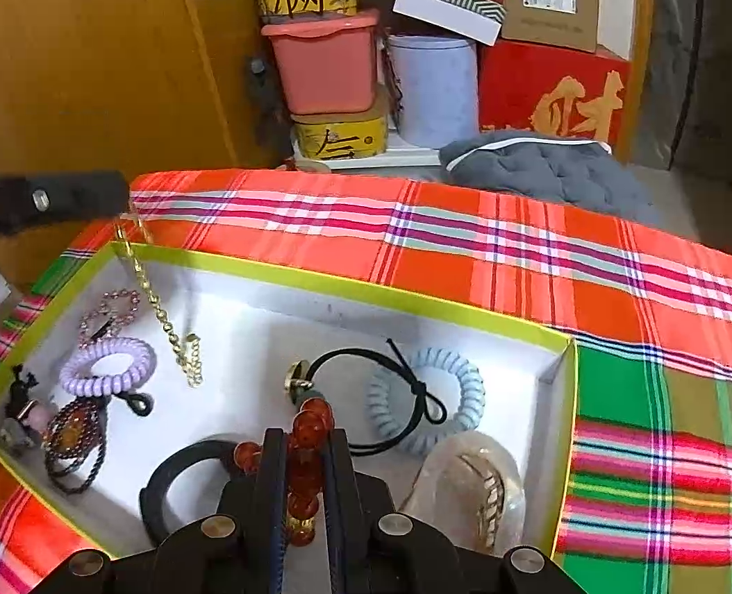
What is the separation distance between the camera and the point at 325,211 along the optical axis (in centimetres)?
29.4

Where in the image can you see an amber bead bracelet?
(307,447)

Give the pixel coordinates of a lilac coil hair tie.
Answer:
[105, 367]

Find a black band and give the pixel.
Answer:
[178, 481]

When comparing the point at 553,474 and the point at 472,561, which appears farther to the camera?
the point at 553,474

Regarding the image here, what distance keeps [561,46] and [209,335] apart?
992mm

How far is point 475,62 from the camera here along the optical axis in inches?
31.50

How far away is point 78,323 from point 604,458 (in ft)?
0.990

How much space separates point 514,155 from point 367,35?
36.2 cm

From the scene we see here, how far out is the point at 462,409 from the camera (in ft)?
0.604

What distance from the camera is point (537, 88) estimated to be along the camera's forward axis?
33.86 inches

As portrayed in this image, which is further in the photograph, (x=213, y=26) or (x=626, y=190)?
(x=626, y=190)

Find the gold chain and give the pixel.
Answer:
(157, 301)

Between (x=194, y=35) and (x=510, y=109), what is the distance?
2.334 feet

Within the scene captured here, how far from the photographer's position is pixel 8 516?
0.141 metres

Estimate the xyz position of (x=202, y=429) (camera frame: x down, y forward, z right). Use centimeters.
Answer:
(6.2, 18.1, -7.5)

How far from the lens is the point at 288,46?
714 millimetres

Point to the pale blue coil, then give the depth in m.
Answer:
(425,402), 0.177 m

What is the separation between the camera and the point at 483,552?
0.379 feet

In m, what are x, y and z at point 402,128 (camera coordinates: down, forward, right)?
(-0.385, 0.919, 0.092)

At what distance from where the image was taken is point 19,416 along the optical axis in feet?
0.547

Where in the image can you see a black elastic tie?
(373,391)

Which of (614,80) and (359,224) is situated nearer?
(359,224)
